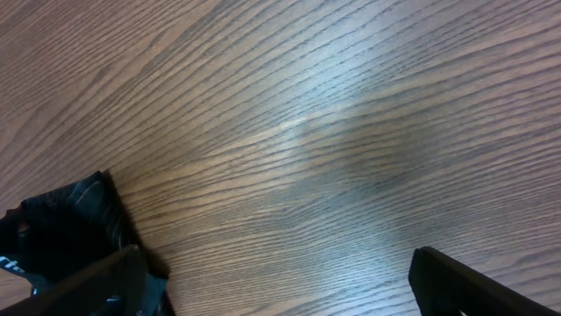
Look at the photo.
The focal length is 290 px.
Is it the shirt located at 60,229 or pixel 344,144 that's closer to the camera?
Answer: Pixel 344,144
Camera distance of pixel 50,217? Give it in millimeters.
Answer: 288 mm
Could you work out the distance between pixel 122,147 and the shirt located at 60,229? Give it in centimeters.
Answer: 10.4 cm
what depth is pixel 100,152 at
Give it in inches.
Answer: 12.0 in
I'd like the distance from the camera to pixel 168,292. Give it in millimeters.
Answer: 318 mm
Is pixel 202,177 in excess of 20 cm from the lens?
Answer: Yes
